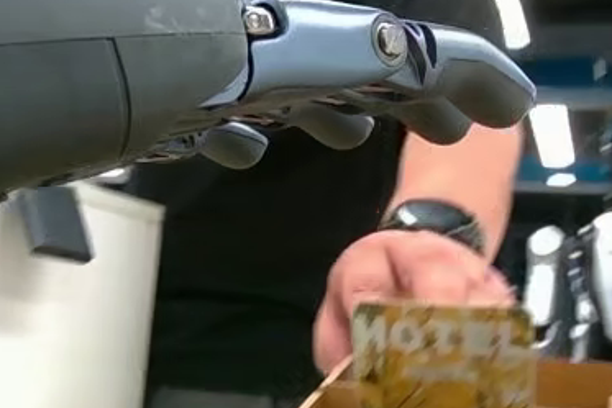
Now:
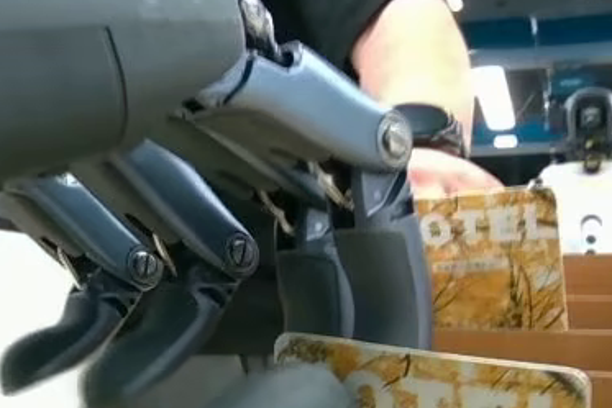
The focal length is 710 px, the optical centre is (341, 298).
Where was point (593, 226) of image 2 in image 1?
out of view
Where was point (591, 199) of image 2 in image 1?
out of view
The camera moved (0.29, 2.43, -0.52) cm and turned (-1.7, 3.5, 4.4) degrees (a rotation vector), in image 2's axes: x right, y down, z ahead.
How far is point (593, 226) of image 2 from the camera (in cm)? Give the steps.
Same point in image 1: out of view, so can't triangulate
Depth by eye ~ 142.8 cm
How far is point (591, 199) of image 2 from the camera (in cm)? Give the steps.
Same point in image 1: out of view, so can't triangulate
Depth by eye ~ 142.9 cm
